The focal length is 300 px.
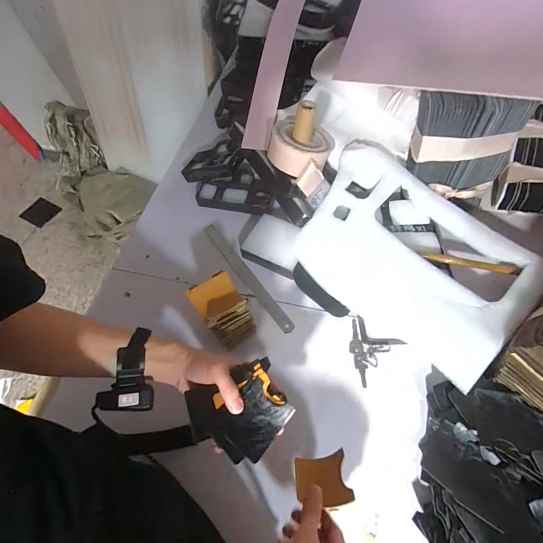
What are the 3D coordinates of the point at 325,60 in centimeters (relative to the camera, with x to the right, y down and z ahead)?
(13.3, -52.3, 74.5)

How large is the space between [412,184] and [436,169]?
5.1 cm

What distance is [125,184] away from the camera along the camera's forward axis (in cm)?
160.5

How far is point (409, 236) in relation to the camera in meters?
0.654

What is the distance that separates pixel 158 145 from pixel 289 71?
0.778m

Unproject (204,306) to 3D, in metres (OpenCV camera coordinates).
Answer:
(-0.114, 0.059, 0.516)

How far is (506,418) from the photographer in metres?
0.472

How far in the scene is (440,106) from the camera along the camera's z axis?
0.512m

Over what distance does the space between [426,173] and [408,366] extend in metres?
0.392

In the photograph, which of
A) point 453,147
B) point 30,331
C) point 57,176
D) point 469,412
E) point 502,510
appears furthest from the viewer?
point 57,176

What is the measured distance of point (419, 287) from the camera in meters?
0.579

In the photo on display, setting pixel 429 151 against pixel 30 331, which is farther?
pixel 429 151

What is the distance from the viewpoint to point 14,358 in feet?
1.225

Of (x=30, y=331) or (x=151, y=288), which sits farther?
(x=151, y=288)

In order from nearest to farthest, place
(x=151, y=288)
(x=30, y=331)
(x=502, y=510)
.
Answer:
1. (x=30, y=331)
2. (x=502, y=510)
3. (x=151, y=288)

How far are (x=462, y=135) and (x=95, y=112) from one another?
65.32 inches

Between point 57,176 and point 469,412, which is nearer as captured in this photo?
point 469,412

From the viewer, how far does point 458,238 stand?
2.117ft

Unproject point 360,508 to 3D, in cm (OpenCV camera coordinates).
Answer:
(13.2, 35.2, 45.3)

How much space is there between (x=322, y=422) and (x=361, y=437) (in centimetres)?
6.5

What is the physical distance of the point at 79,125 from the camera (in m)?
1.607

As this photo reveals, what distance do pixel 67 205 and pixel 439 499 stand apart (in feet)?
7.215

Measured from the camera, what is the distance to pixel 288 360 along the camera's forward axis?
562mm
